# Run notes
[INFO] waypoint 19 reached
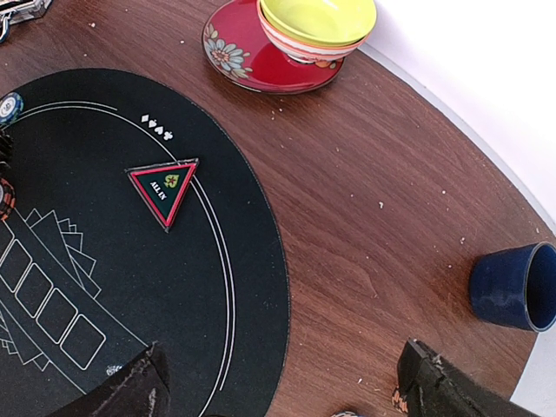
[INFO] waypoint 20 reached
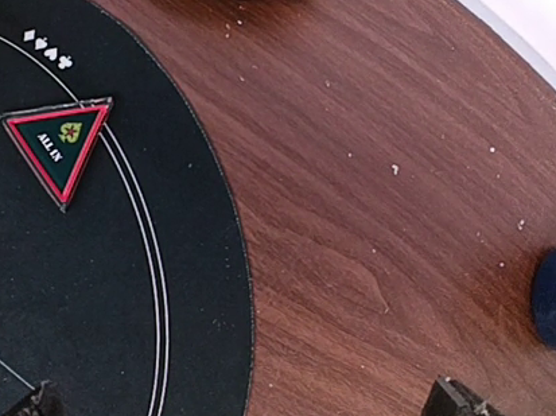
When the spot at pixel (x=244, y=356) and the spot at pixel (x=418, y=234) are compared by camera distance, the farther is the spot at pixel (x=418, y=234).
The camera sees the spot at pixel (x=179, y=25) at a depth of 265 millimeters.
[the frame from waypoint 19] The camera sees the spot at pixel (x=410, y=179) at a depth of 291 millimeters.
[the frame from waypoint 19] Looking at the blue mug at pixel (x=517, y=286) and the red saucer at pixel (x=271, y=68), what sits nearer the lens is the blue mug.
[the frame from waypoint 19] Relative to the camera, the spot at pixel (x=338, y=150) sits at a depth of 284 millimeters.
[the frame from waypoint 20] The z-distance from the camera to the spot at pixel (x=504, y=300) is 292 millimeters.
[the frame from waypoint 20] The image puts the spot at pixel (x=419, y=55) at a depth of 304 millimeters.
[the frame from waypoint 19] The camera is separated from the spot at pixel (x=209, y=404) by 211 millimeters.
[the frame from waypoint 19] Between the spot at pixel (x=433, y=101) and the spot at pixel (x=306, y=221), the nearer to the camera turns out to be the spot at pixel (x=306, y=221).
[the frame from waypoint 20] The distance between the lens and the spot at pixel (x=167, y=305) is 239 millimeters.
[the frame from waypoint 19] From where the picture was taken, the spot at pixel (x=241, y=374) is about 222 millimeters away.
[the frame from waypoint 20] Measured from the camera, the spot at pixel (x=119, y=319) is 231 millimeters away.
